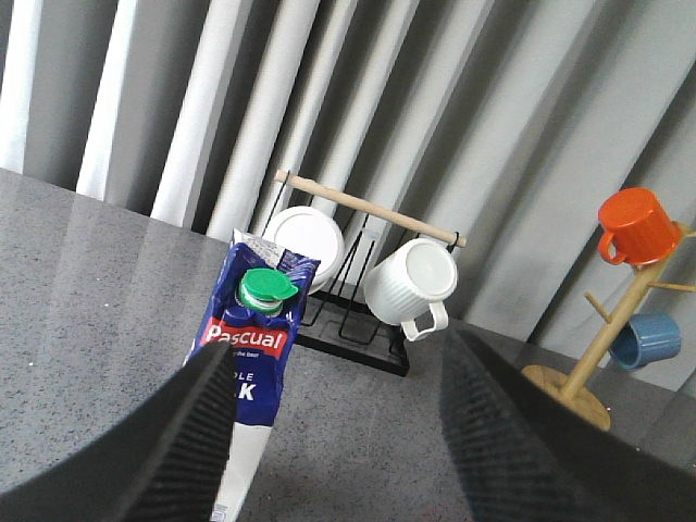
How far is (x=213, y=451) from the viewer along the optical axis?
3.77 inches

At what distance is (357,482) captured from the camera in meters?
0.484

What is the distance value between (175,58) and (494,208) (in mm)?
514

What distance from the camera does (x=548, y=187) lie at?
80.9cm

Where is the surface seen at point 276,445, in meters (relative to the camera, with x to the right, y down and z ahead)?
(-0.064, 0.186, 0.486)

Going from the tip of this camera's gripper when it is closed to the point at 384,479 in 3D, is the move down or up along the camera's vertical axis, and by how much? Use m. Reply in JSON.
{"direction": "down", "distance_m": 0.190}

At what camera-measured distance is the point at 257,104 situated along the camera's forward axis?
727 millimetres

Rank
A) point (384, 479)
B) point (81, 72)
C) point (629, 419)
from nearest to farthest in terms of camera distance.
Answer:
point (384, 479) → point (81, 72) → point (629, 419)

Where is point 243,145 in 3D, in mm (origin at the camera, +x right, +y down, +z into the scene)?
(-147, -131, 751)

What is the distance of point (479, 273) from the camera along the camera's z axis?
2.900 feet

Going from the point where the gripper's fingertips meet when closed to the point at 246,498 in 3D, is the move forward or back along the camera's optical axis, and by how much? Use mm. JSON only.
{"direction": "forward", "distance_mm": 307}

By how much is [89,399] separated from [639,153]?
0.764 meters

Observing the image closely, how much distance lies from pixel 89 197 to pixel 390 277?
1.468ft

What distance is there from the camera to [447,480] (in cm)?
53.3

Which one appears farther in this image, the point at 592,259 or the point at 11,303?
the point at 592,259

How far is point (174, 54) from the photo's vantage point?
2.389 ft

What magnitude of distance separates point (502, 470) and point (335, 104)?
713 millimetres

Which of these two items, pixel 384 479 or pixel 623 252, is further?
pixel 623 252

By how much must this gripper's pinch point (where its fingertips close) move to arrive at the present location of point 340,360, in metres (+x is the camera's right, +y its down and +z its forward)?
(-0.008, 0.113, 0.526)

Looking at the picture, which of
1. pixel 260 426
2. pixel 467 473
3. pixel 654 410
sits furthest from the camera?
pixel 654 410

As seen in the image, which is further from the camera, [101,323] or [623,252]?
[623,252]

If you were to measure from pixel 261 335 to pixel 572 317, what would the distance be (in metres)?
0.704

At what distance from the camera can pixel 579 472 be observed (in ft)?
0.210

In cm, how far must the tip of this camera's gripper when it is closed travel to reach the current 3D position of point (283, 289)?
21.9

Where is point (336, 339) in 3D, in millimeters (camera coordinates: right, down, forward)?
(-14, 126, 671)

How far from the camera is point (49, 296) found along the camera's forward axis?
544mm

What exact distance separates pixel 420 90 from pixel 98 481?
728 millimetres
